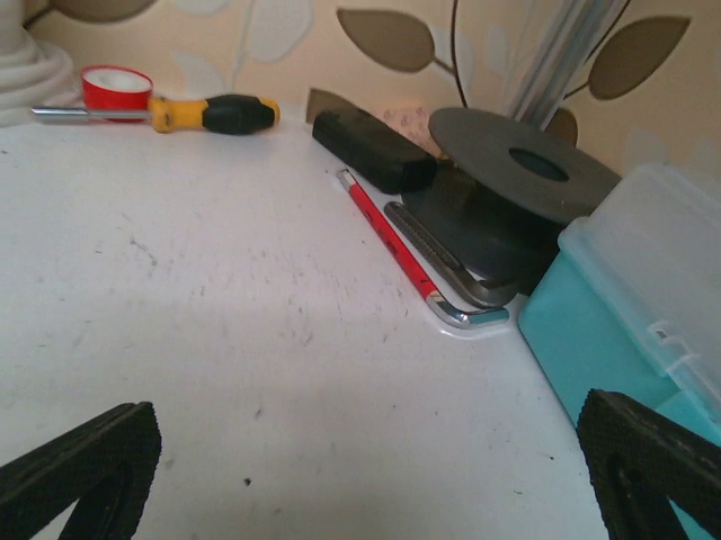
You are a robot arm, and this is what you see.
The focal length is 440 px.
Check: pixel [513, 19] nearer than 69 cm to camera?
yes
Pixel [138, 102] or pixel [62, 186]: which one is nearer the camera?
pixel [62, 186]
How far does pixel [221, 309] sit from pixel [677, 285] (cm)?
22.2 cm
At what distance from the camera does pixel [124, 438] appear (cm)?
8.3 cm
Estimate the real-world distance between pixel [138, 102] and pixel [64, 135]. (in cm)
6.1 cm
What distance separates pixel [64, 135] from the camera (cm)?
30.5 cm
